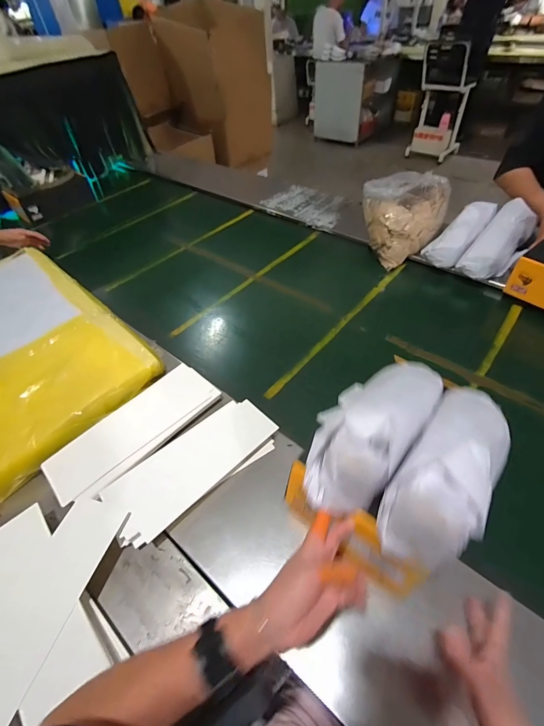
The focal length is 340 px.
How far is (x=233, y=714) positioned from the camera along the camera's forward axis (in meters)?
0.33

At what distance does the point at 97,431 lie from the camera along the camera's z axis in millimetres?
708

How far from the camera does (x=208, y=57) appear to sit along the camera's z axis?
2.11 meters

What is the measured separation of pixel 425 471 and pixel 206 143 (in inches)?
103.46

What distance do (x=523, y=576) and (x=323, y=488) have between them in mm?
549

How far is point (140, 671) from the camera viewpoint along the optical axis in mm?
352

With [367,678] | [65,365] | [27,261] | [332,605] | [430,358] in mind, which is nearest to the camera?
[332,605]

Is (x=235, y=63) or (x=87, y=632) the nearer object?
(x=87, y=632)

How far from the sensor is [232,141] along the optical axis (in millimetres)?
2420

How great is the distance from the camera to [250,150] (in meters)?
2.51

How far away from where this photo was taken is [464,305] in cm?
110.0

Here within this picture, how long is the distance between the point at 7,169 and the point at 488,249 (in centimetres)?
191.7

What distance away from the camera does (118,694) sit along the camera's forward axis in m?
0.34

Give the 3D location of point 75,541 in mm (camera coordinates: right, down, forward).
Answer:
(-319, 289, 555)

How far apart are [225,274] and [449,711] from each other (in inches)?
45.25

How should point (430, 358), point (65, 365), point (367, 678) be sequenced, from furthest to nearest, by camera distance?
point (430, 358) → point (65, 365) → point (367, 678)

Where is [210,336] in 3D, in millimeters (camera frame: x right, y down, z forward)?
(-181, -77, 1013)

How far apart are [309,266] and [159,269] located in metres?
0.66

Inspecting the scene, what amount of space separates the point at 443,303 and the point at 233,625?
1.09 meters

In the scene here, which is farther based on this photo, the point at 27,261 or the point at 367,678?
the point at 27,261

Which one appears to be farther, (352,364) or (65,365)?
(352,364)

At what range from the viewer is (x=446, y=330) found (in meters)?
1.13

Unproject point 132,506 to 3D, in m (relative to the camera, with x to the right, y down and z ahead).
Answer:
(-0.244, 0.253, 0.603)
